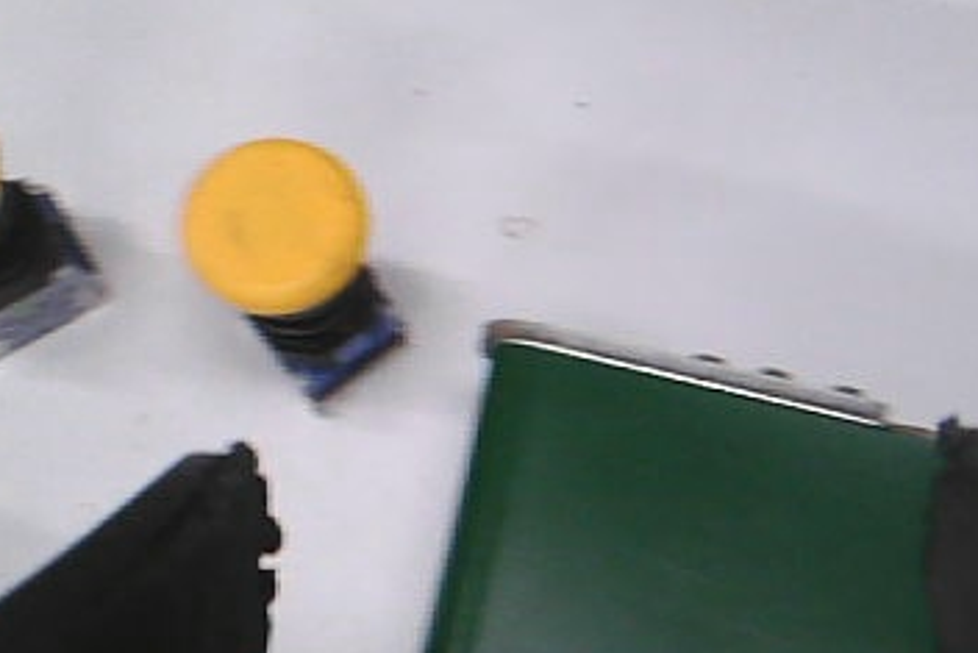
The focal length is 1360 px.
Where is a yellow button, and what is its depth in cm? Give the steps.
Position in the image: (273, 212)
Opposite edges: (184, 227), (368, 227)
Size in pixels = 368 - 184 = 184 px
Physical size ~ 3.6 cm
Depth = focal length * physical size / size in pixels = 1360 * 3.6 / 184 = 26.6 cm
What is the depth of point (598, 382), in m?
0.274
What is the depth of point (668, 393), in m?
0.274
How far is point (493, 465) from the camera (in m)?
0.267
